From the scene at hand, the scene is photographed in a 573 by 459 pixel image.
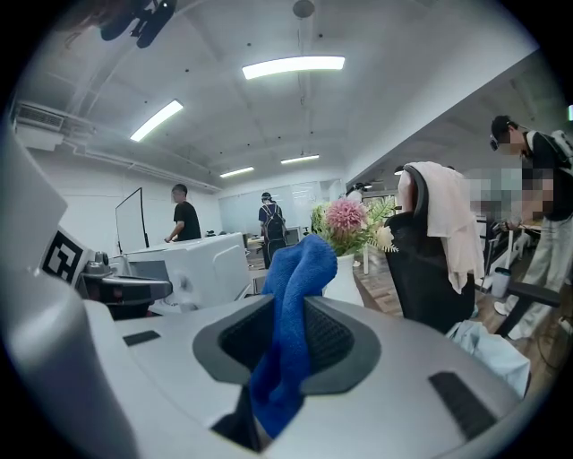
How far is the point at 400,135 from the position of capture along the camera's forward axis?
180.0cm

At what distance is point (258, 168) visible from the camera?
5.025m

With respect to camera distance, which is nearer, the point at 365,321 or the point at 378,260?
the point at 365,321

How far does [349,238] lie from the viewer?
22.5cm

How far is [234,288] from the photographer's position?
1.367 ft

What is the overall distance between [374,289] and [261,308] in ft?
6.555

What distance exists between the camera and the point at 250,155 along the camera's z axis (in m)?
4.717

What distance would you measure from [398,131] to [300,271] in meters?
3.271

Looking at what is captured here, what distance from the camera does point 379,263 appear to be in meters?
2.283

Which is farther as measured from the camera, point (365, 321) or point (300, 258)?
point (300, 258)

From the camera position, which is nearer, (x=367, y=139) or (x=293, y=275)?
(x=293, y=275)

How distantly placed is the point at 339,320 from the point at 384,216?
0.201 metres

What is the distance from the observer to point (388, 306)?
1.152 meters

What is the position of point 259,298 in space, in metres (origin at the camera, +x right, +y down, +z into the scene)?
(-0.023, 0.054, 0.097)

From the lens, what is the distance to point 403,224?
0.292 metres

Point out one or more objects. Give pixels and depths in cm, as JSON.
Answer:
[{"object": "cloth", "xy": [290, 296], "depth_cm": 10.0}]

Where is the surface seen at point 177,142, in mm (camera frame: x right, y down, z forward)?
(-3204, -2476, 2851)

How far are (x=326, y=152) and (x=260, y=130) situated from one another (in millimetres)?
2682
